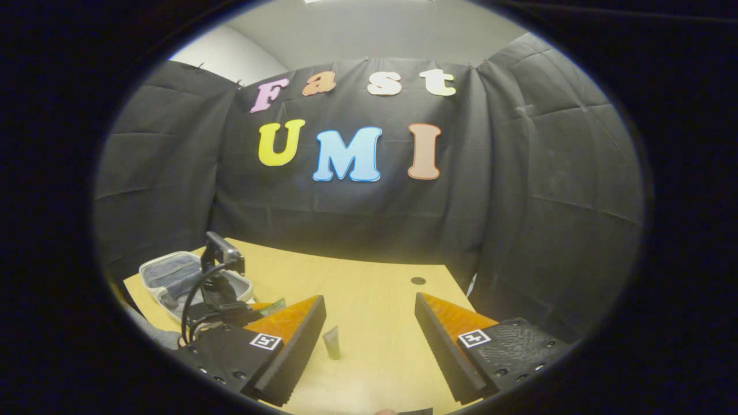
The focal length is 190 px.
camera to the small tube seen at <331, 343> distance pls
Use centimetres.
25.6 centimetres or so.
camera to the point at <377, 156> distance pls
Use centimetres.
82.6 centimetres or so.
camera to the point at <381, 145> distance pls
Use centimetres.
81.3 centimetres or so.
